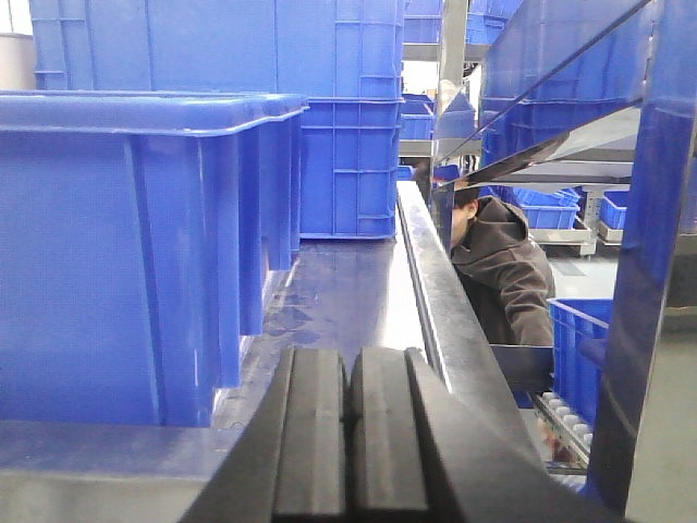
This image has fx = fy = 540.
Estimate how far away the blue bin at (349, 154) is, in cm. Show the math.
Actual size ≈ 16.3 cm
Endpoints: (346, 237), (351, 99)
Size in the image = √((351 − 346)² + (237 − 99)²) = 138 px
Depth = focal length × actual size / size in the image = 540 × 16.3 / 138 = 63.8 cm
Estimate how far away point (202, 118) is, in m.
0.231
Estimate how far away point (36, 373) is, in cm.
27.2
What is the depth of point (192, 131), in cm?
22.9
